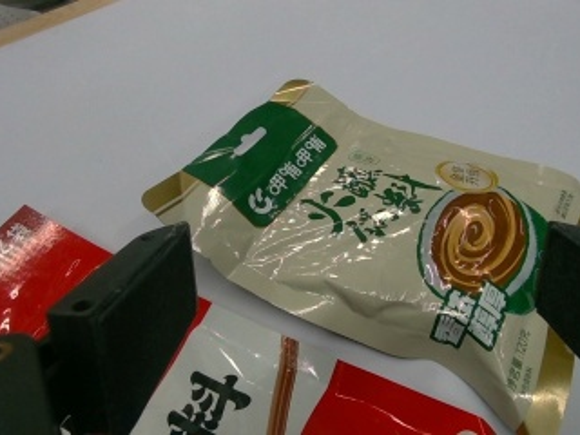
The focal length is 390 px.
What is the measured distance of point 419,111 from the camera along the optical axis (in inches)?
9.12

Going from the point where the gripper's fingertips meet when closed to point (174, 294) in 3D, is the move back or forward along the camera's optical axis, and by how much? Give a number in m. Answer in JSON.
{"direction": "back", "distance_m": 0.026}

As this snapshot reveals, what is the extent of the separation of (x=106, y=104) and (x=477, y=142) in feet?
0.770

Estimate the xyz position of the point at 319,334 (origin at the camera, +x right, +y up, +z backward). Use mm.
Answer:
(12, -46, -156)

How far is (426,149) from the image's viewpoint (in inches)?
8.09

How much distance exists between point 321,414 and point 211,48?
0.872ft

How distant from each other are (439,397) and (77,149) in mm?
234

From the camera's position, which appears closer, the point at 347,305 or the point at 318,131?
the point at 347,305

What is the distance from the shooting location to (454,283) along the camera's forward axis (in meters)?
0.143

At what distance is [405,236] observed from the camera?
162 mm

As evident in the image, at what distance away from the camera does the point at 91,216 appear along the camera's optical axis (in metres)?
0.210

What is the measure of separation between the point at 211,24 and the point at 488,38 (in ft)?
0.700

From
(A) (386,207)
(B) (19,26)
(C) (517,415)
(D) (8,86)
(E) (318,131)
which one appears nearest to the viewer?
(C) (517,415)

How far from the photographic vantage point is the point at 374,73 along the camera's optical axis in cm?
25.9

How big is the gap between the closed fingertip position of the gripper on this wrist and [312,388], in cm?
5.7

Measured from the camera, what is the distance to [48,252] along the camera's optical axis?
0.180 m

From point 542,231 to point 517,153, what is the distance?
6.3cm

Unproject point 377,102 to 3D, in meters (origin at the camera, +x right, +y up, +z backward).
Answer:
(0.055, 0.072, -0.240)

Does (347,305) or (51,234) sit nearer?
(347,305)

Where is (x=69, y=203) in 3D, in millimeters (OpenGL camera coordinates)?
(-116, 7, -217)

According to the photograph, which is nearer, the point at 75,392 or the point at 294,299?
the point at 75,392

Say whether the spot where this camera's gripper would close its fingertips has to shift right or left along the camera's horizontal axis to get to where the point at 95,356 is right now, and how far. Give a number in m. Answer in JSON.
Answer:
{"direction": "left", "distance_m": 0.049}

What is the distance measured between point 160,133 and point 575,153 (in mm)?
236

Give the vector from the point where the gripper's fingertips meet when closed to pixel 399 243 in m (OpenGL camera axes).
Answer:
(0.026, -0.003, -0.048)

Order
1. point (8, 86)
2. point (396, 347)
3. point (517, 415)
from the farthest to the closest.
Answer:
point (8, 86), point (396, 347), point (517, 415)

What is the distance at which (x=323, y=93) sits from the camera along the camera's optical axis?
0.233 metres

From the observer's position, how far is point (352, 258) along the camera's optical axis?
16.3 cm
